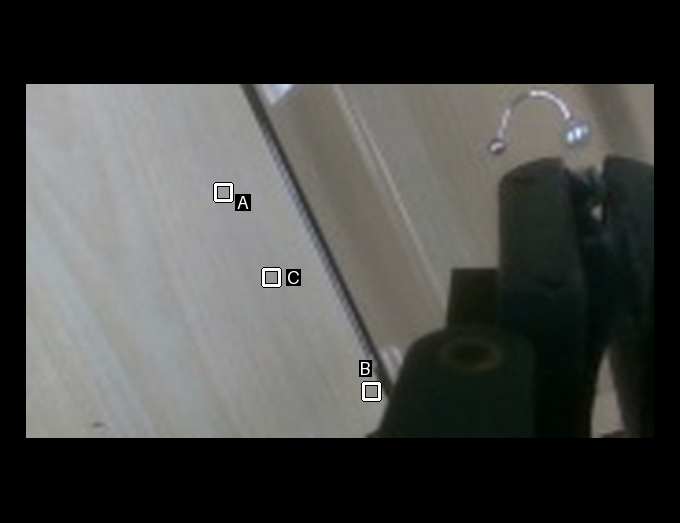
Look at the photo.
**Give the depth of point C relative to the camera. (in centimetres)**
21.3

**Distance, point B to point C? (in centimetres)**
3.9

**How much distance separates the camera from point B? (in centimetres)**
21.6

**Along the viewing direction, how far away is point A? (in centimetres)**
20.9

